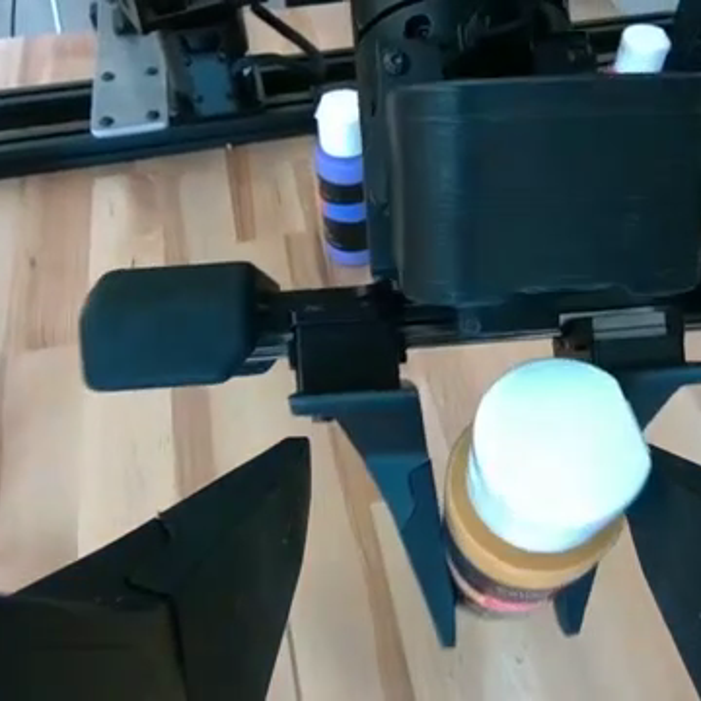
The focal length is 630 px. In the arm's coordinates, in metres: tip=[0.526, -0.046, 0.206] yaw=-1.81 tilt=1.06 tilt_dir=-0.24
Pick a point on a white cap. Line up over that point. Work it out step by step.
White cap: at (557, 448)
Going straight down, the gripper lands at: (468, 466)
Offset right in the picture ≈ 0.012 m
Offset up in the picture ≈ -0.006 m, after correcting for the viewing angle (in raw pixels, the point is above the landing spot)
Picture right, in the arm's axes = (cos(yaw), sin(yaw)) = (cos(-1.81), sin(-1.81)) = (-0.237, -0.972)
Picture up, in the arm's axes = (-sin(yaw), cos(yaw)) = (0.972, -0.237)
Move = offset right × picture right + offset up × picture up = 0.012 × (-0.237, -0.972) + (-0.006) × (0.972, -0.237) = (-0.009, -0.010) m
Goal = tip + move = (0.526, -0.046) + (-0.009, -0.010) = (0.517, -0.056) m
Distance to move = √((-0.009)² + (-0.010)²) = 0.013 m
Already lined up (within 0.02 m)? 0.013 < 0.02, so yes
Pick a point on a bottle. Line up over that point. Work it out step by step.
Bottle: at (337, 152)
Going straight down, the gripper lands at: (468, 466)
Offset right in the picture ≈ -0.047 m
Offset up in the picture ≈ 0.228 m
Picture right, in the arm's axes = (cos(yaw), sin(yaw)) = (cos(-1.81), sin(-1.81)) = (-0.237, -0.972)
Picture up, in the arm's axes = (-sin(yaw), cos(yaw)) = (0.972, -0.237)
Move = offset right × picture right + offset up × picture up = -0.047 × (-0.237, -0.972) + 0.228 × (0.972, -0.237) = (0.233, -0.008) m
Goal = tip + move = (0.526, -0.046) + (0.233, -0.008) = (0.759, -0.054) m
Distance to move = √(0.233² + (-0.008)²) = 0.233 m
Already lined up (within 0.02 m)? 0.233 ≥ 0.02, so no
